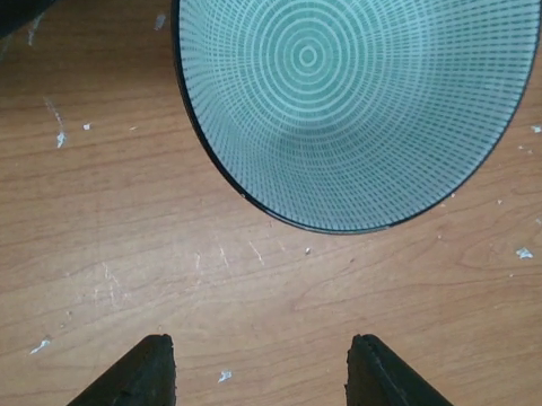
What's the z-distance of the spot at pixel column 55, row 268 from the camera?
16.4 centimetres.

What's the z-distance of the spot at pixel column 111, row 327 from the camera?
17.9 centimetres.

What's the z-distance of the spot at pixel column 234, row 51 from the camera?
14.9 centimetres.

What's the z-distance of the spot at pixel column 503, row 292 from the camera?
25.8 centimetres.

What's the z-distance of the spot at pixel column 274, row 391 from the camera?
22.1 centimetres.

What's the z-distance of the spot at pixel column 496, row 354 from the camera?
27.4 centimetres.

